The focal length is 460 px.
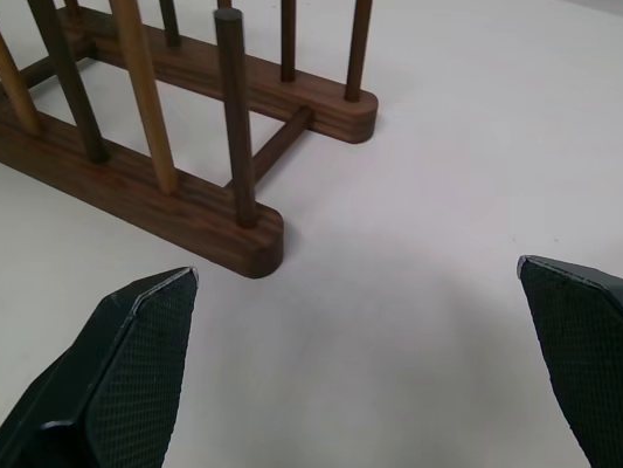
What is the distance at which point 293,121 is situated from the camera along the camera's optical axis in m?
0.236

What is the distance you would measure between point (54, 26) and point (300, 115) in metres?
0.114

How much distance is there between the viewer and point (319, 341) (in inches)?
6.49

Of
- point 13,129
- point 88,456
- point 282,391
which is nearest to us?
point 88,456

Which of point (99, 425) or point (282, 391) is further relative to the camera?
point (282, 391)

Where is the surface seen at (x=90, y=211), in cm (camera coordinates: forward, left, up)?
(21.1, 10.1, 1.0)

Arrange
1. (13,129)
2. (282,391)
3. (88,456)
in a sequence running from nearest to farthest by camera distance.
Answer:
(88,456), (282,391), (13,129)

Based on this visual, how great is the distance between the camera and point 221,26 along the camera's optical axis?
124 mm

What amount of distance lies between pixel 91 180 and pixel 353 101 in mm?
133

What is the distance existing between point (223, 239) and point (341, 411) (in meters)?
0.079

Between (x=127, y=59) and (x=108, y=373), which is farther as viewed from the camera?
(x=127, y=59)

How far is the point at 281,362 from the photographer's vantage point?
15.9 centimetres

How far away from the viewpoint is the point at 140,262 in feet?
0.627

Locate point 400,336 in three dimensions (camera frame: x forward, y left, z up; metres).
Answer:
(0.165, -0.032, -0.037)

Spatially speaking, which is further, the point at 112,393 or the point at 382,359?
the point at 382,359

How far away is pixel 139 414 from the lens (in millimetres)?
70

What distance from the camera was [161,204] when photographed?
0.190 meters

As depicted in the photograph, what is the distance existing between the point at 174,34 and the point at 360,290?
197mm

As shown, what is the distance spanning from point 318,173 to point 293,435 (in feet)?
0.427

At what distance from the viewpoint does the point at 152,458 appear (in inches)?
2.92

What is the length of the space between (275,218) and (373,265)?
0.145 feet

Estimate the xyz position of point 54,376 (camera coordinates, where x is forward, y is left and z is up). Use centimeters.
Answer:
(6.1, 3.5, -1.9)

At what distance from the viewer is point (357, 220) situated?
20.7 cm
